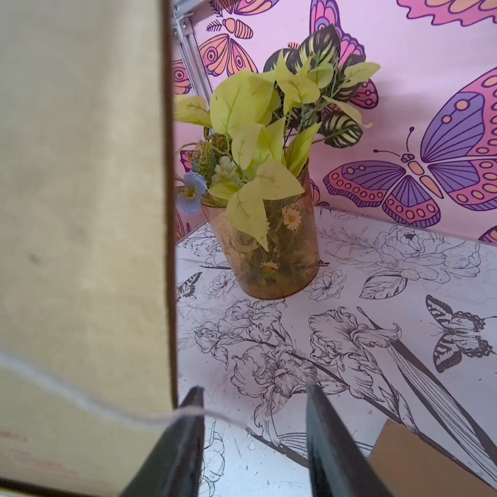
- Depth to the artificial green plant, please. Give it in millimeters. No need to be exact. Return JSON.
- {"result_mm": 239}
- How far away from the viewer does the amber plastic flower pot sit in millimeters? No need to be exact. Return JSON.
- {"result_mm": 394}
